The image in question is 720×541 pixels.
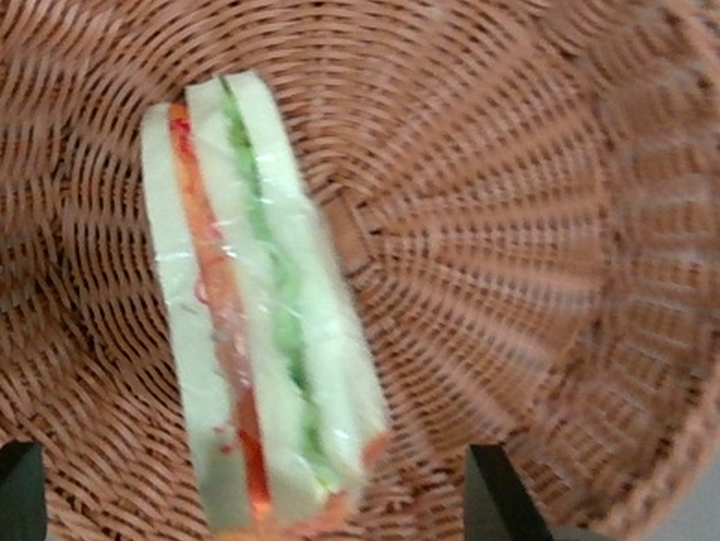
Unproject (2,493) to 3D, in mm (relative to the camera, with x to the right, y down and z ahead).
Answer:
(-64, 40, 127)

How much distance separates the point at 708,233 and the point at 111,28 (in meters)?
0.22

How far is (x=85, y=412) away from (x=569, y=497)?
18.8 cm

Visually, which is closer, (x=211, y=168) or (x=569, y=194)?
(x=211, y=168)

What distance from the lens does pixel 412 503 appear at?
0.30m

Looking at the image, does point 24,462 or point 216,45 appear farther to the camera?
point 216,45

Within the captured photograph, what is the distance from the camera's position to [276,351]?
19.2 centimetres

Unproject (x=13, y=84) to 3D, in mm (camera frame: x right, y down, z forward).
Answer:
(-122, -66, 241)

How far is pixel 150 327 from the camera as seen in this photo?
0.29 metres

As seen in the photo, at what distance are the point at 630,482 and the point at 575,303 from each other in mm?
66

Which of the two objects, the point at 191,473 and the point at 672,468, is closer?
the point at 672,468

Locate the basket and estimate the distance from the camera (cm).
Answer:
(588, 104), 26.2 cm

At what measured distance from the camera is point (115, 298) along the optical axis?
28.5 cm

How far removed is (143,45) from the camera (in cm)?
26.0

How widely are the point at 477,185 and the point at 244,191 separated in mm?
95

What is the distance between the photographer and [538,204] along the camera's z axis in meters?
0.27

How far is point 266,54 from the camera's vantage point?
257mm

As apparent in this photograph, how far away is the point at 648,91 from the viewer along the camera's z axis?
24.0 cm
